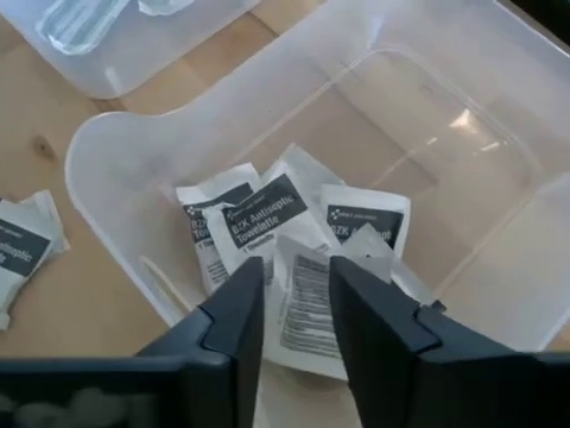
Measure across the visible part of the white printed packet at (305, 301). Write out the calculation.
Physical size ≈ 5.4 cm
Endpoints: (305, 245), (305, 370)
Size in pixels = 370 - 245 = 125 px
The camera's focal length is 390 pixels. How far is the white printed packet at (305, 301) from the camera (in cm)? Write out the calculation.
Depth = focal length × physical size / size in pixels = 390 × 5.4 / 125 = 16.8 cm
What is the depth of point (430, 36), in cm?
23.1
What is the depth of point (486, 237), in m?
0.193
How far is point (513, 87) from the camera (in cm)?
21.8
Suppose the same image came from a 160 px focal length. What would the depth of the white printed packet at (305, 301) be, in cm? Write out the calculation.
Depth = focal length × physical size / size in pixels = 160 × 5.4 / 125 = 6.9 cm
